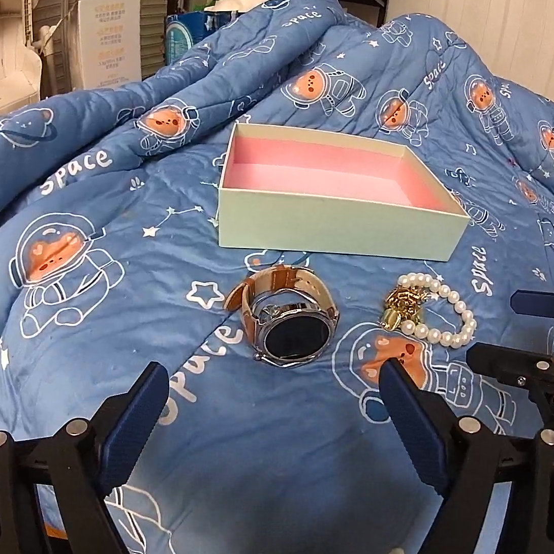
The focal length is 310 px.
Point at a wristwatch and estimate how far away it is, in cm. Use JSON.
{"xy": [291, 334], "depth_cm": 15.9}
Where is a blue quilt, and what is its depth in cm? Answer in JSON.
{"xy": [54, 255], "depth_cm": 18.1}
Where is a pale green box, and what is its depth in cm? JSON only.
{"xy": [277, 212], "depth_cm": 20.9}
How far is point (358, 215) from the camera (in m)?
0.21
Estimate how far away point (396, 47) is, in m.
0.34
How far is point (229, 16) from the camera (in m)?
0.45
